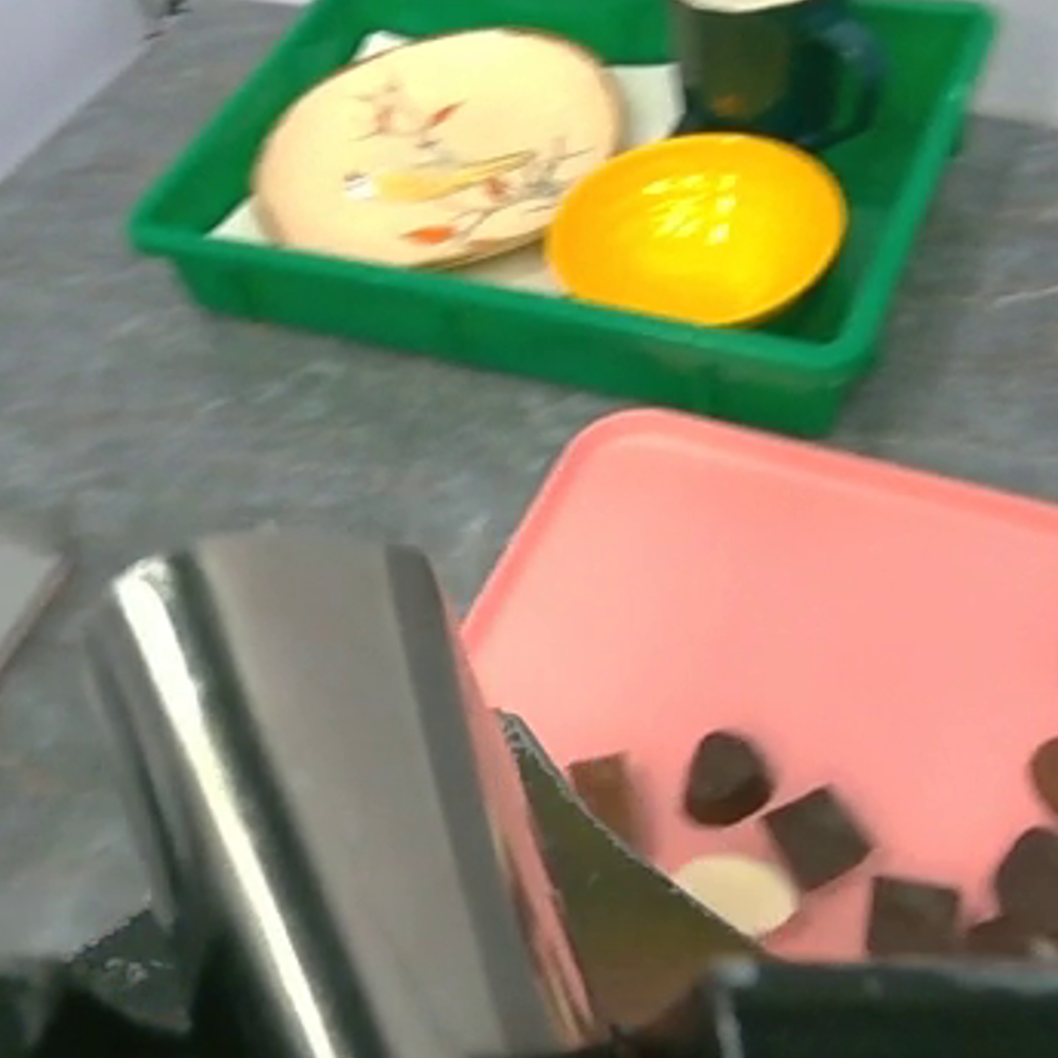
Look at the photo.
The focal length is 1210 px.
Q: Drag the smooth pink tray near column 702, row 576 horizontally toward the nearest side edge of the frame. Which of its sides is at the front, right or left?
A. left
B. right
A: B. right
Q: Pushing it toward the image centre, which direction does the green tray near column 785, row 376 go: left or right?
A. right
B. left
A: B. left
